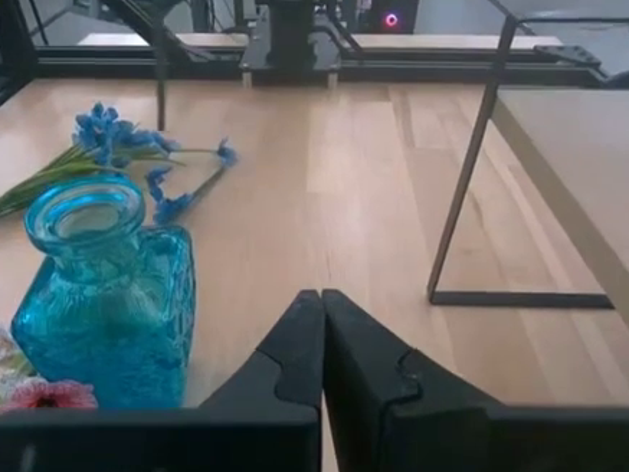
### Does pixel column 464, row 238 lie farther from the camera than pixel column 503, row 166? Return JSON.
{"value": false}

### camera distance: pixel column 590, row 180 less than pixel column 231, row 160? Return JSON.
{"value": true}

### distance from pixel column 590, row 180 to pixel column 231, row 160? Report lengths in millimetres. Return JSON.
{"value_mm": 334}

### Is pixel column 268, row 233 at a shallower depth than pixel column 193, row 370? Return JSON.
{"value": false}

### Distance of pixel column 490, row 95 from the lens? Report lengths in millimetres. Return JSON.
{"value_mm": 221}

